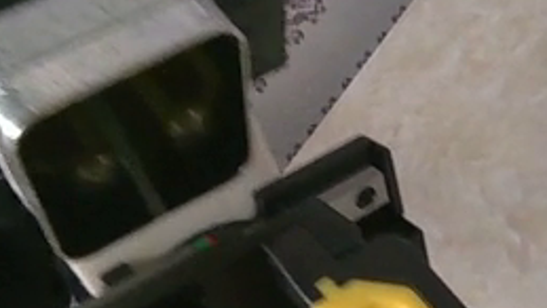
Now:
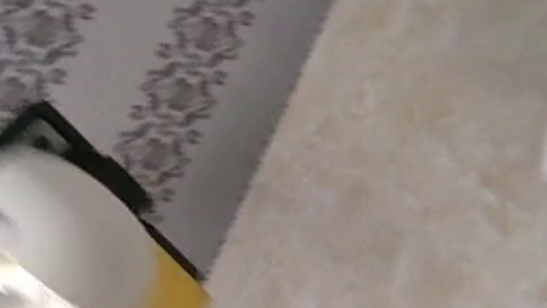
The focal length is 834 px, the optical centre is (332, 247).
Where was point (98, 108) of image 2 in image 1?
hidden
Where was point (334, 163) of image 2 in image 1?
hidden
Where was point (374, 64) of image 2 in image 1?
[416, 102]
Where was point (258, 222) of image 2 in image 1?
hidden
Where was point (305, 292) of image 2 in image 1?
hidden
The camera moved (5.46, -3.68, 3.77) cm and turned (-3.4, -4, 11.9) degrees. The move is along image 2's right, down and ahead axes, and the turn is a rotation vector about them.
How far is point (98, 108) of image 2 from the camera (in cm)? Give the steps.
Match in image 1: hidden, so can't triangulate
Estimated depth ≈ 72.7 cm
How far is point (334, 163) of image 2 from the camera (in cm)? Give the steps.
Match in image 1: hidden, so can't triangulate
Estimated depth ≈ 64.0 cm
